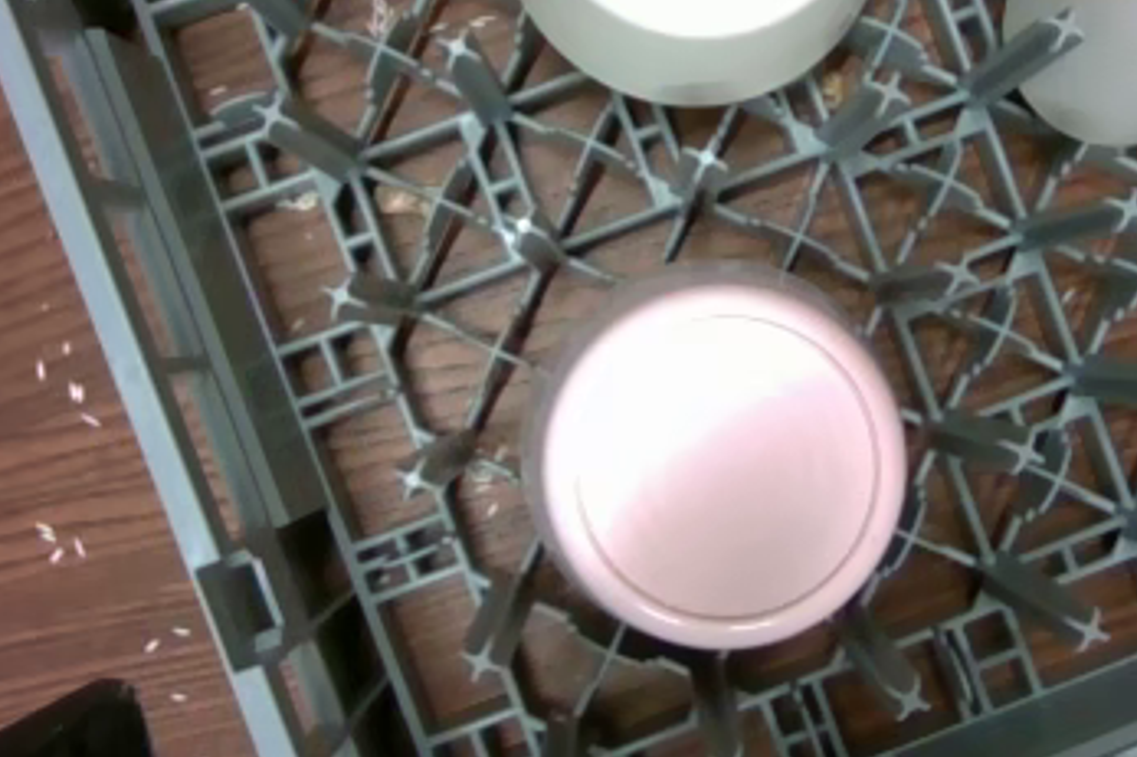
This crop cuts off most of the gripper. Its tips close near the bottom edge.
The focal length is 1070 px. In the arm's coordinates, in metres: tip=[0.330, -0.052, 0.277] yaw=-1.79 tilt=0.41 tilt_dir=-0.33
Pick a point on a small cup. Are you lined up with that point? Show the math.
Small cup: pixel (712, 453)
Where the gripper would land: (625, 468)
Gap right in the image ≈ 0.024 m
Gap up in the image ≈ 0.004 m
Image right, in the arm's axes = (cos(yaw), sin(yaw)) = (cos(-1.79), sin(-1.79)) = (-0.217, -0.976)
Image up, in the arm's axes = (-sin(yaw), cos(yaw)) = (0.976, -0.217)
Move = gap right × image right + gap up × image up = 0.024 × (-0.217, -0.976) + 0.004 × (0.976, -0.217) = (-0.001, -0.024) m
Goal = tip + move = (0.330, -0.052) + (-0.001, -0.024) = (0.329, -0.076) m
Distance to move = √((-0.001)² + (-0.024)²) = 0.024 m
Lined up (within 0.02 m)? 0.024 ≥ 0.02, so no
